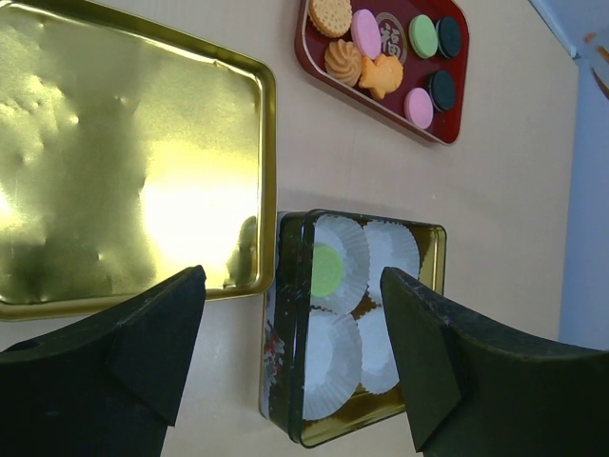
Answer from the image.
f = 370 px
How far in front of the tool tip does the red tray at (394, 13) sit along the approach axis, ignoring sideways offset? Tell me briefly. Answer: Close to 33.8 centimeters.
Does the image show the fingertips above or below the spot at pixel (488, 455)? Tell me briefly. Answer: In the image, the fingertips are above the spot at pixel (488, 455).
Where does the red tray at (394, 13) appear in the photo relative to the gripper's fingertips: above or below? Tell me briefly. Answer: The red tray at (394, 13) appears above the gripper's fingertips in the photo.
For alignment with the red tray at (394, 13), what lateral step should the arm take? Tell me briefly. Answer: 9.8 centimeters to the right, roughly.
